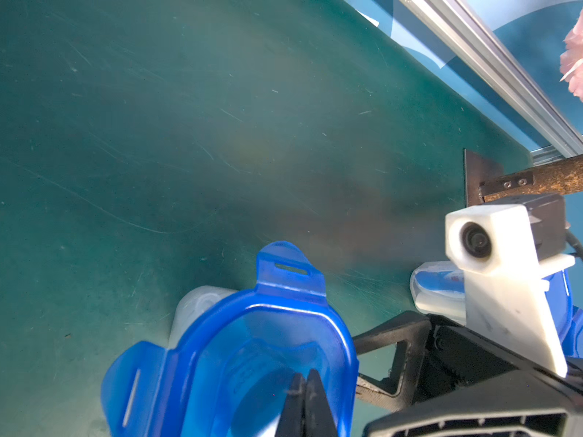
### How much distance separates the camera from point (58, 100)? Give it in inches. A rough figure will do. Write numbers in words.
eight inches

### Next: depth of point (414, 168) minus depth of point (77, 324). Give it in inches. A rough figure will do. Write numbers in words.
seven inches

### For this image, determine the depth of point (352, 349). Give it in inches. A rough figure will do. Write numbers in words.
four inches

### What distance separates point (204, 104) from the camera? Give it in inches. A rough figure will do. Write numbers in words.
nine inches

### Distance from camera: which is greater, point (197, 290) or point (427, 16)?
point (427, 16)

